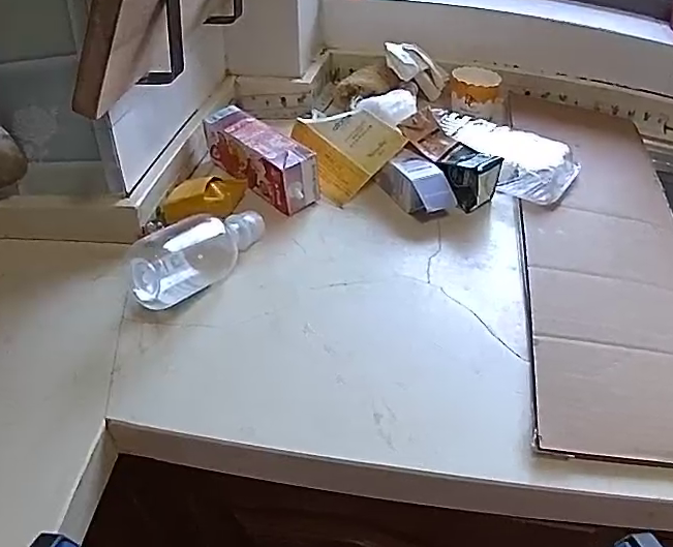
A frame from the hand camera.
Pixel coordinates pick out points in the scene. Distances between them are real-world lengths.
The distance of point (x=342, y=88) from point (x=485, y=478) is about 47.8 cm.
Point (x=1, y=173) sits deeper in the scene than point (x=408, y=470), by 13.1 cm.
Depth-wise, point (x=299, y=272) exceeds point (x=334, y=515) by 6.8 cm.
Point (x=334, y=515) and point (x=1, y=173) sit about 39.6 cm from each other.
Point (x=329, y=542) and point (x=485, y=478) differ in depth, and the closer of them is point (x=485, y=478).
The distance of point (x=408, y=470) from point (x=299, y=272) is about 19.4 cm.
